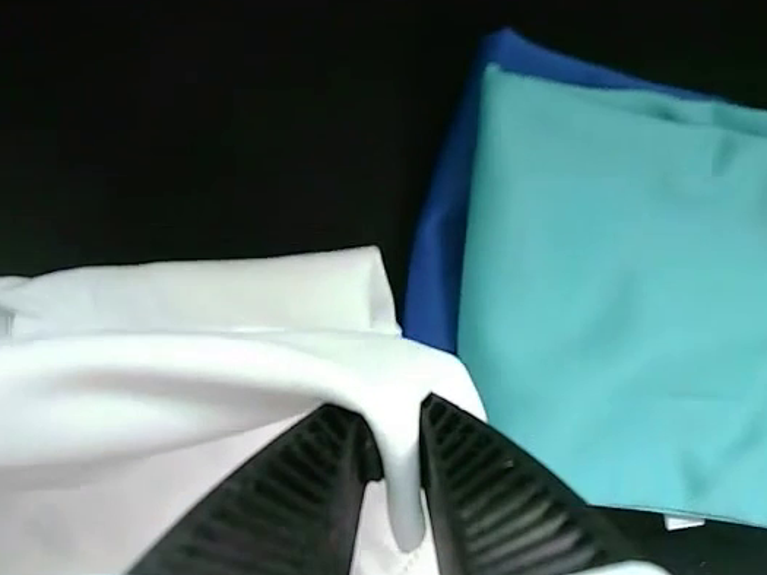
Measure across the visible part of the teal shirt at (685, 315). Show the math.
Real size ≈ 14.4 cm
Opposite edges: (658, 509), (716, 103)
Apparent size = √((716 − 658)² + (509 − 103)²) = 410 px
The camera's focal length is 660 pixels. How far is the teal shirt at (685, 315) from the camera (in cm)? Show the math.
Depth = focal length × real size / apparent size = 660 × 14.4 / 410 = 23.2 cm
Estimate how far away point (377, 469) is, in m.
0.124
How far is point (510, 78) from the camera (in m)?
0.222
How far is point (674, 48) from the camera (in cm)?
27.5
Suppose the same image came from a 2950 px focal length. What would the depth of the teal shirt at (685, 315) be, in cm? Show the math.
Depth = focal length × real size / apparent size = 2950 × 14.4 / 410 = 103.6 cm
